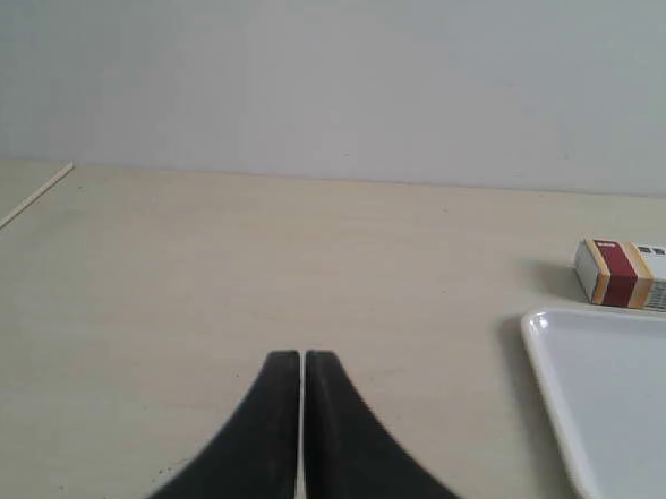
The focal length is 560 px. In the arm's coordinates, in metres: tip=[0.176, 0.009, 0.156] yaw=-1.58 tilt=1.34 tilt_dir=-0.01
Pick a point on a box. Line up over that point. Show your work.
Box: pixel (622, 274)
Going straight down, the gripper lands: below the picture
Error right in the picture ≈ 0.254 m
Error up in the picture ≈ 0.279 m
Picture right, in the arm's axes = (cos(yaw), sin(yaw)) = (cos(-1.58), sin(-1.58)) = (-0.009, -1.000)
Picture up, in the arm's axes = (-sin(yaw), cos(yaw)) = (1.000, -0.009)
Move = error right × picture right + error up × picture up = 0.254 × (-0.009, -1.000) + 0.279 × (1.000, -0.009) = (0.277, -0.257) m
Goal = tip + move = (0.176, 0.009) + (0.277, -0.257) = (0.453, -0.248) m
Distance to move = √(0.277² + (-0.257)²) = 0.378 m
Lined up before the move (within 0.02 m)? 0.378 ≥ 0.02, so no
